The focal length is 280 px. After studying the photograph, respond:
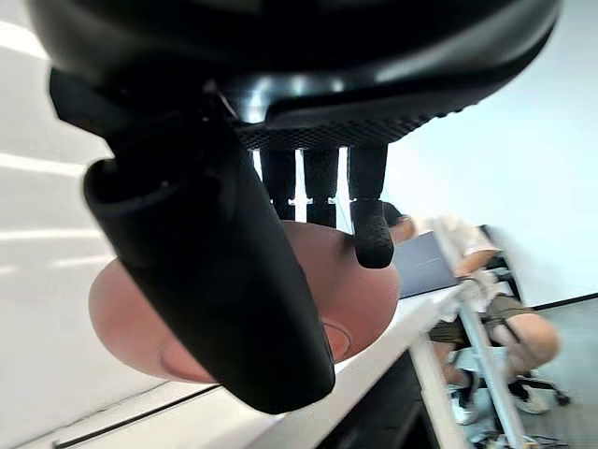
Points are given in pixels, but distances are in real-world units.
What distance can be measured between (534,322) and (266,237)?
145.6cm

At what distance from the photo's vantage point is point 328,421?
0.273 meters

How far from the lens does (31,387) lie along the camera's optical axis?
1.722 ft

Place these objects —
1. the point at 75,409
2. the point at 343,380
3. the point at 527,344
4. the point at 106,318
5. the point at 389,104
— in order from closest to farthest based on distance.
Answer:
the point at 389,104
the point at 106,318
the point at 343,380
the point at 75,409
the point at 527,344

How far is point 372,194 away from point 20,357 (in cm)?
75.1

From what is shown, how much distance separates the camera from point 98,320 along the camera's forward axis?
124mm

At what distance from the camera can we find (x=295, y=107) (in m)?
0.060

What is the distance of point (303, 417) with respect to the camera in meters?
0.258

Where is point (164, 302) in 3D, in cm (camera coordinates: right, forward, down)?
(-2.9, 6.0, 1.6)

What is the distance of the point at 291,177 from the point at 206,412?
0.346m

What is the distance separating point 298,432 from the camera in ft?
0.814

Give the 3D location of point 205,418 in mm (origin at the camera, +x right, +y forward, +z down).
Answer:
(-111, 321, 218)

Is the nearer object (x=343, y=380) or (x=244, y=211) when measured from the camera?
(x=244, y=211)

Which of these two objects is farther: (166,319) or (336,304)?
(336,304)

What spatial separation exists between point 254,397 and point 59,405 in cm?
72.2

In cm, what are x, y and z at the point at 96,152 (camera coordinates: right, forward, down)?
(-56.4, 77.4, -20.4)

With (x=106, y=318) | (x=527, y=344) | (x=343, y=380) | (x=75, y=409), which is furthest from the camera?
(x=527, y=344)

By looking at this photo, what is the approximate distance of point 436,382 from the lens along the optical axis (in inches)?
21.97

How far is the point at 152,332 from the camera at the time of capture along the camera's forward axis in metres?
0.129

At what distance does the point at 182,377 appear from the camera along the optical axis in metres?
0.170

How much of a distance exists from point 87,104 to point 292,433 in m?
0.281

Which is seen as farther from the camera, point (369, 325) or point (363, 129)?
point (369, 325)

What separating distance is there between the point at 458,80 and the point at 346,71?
22 mm
